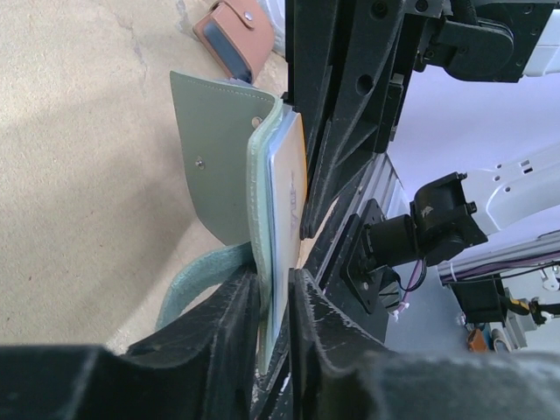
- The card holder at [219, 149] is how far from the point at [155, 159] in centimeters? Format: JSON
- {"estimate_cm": 8.2}
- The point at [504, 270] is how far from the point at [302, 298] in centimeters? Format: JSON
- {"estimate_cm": 79.1}
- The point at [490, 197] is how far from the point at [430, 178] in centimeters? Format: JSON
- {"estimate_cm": 35.9}
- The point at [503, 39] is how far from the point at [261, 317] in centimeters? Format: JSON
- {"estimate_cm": 23.6}
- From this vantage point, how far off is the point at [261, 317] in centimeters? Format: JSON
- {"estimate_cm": 13.3}
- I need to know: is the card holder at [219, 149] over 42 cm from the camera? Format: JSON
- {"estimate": false}
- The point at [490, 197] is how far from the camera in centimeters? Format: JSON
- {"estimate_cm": 39.9}
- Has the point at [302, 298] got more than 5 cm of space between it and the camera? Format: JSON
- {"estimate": true}
